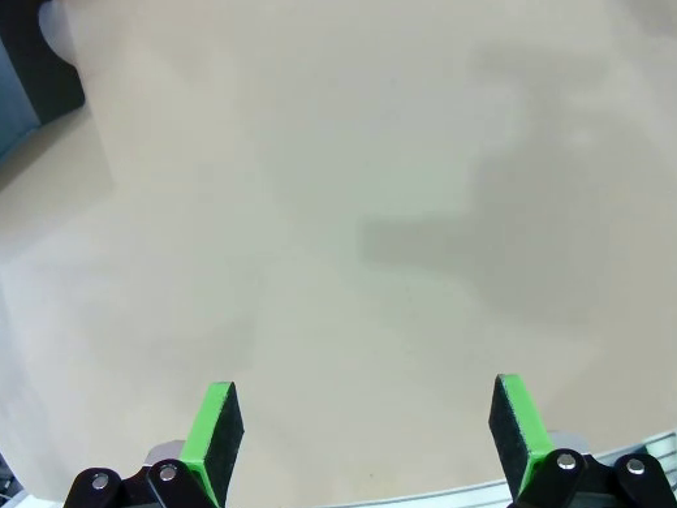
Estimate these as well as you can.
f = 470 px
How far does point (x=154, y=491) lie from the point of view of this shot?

Roughly 0.082 m.

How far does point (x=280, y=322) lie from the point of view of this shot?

Roughly 0.352 m.

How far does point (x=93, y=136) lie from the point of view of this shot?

Roughly 0.356 m.

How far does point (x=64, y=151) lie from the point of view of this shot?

Roughly 0.369 m.

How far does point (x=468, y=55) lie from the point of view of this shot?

Roughly 0.269 m.

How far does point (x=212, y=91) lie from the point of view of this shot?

Roughly 0.319 m.

